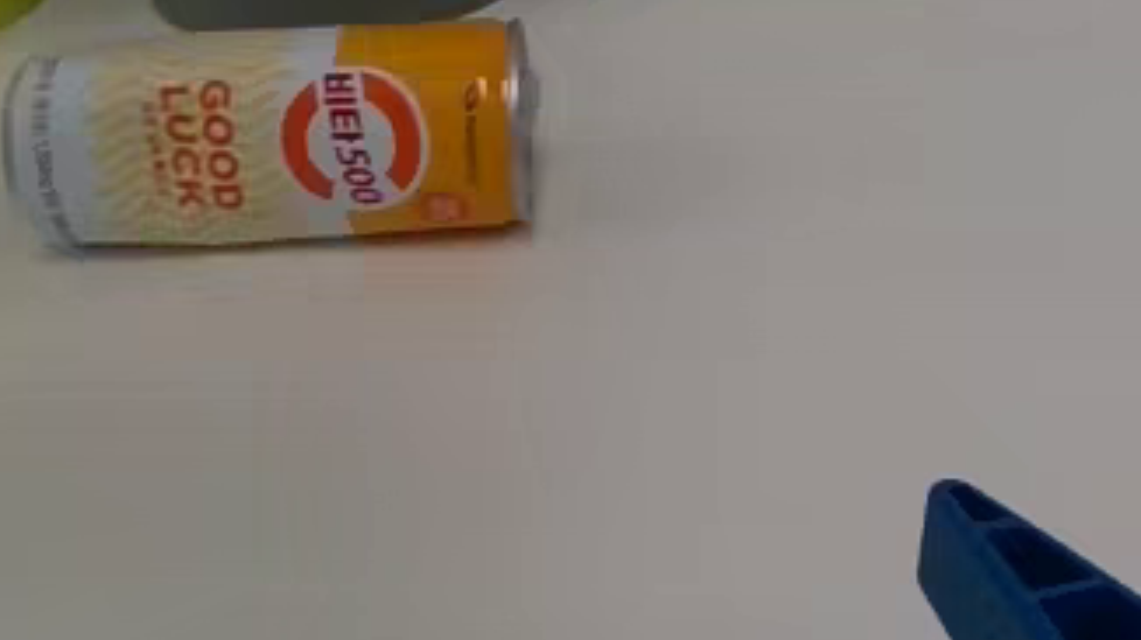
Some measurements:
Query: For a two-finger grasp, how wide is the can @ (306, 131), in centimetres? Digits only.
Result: 5.3
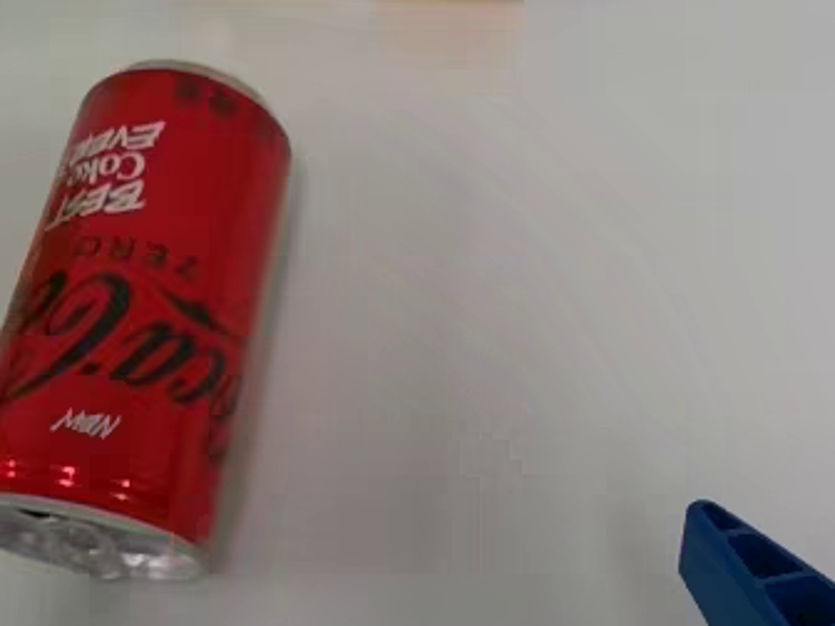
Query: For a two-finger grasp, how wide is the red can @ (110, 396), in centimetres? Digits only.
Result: 4.7
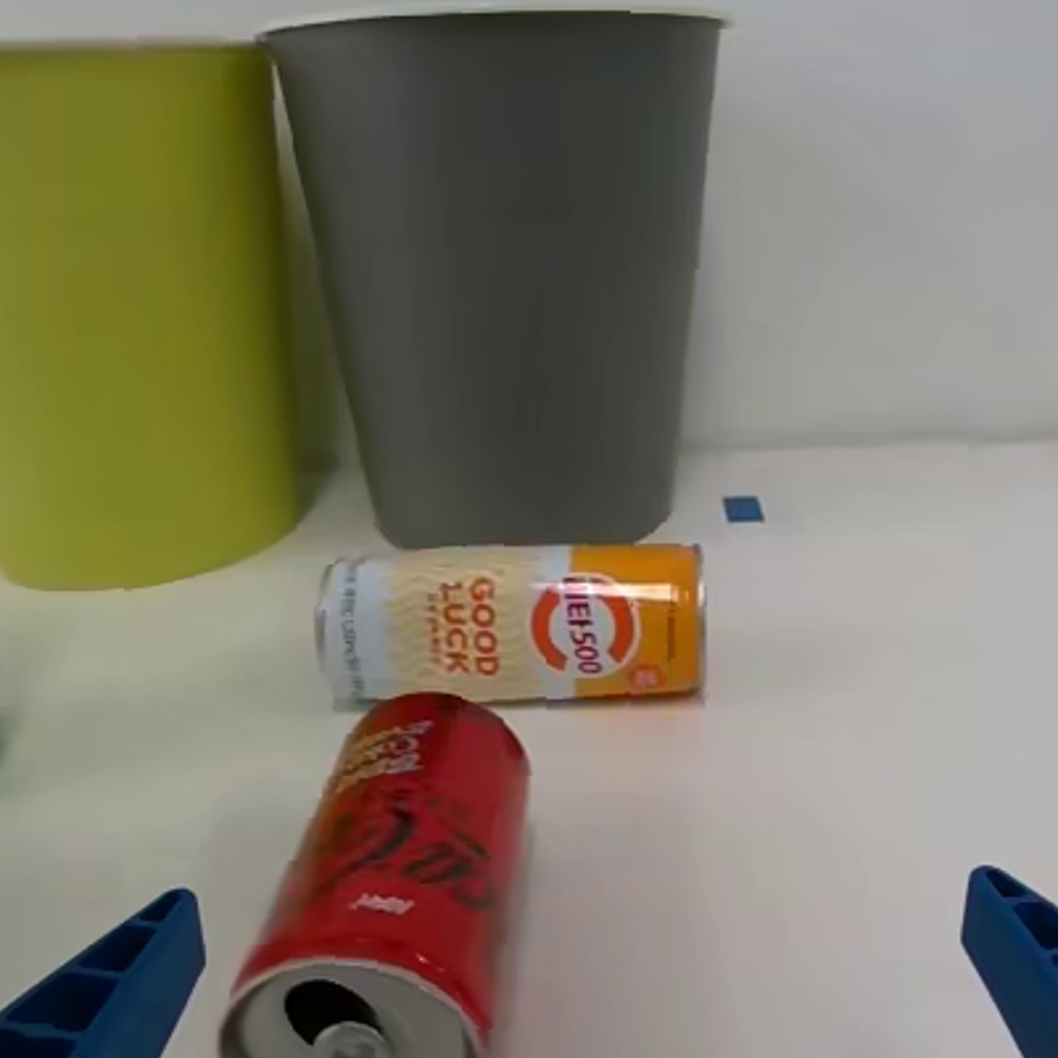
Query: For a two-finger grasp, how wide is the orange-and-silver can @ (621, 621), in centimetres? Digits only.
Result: 5.3
